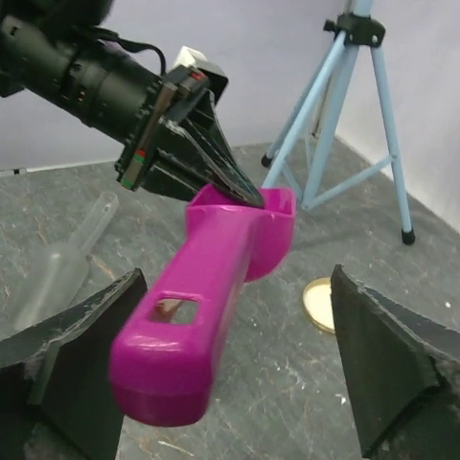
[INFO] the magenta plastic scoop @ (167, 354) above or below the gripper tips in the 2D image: below
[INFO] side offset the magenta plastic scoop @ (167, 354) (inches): left 0.5
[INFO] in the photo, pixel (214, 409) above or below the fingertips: below
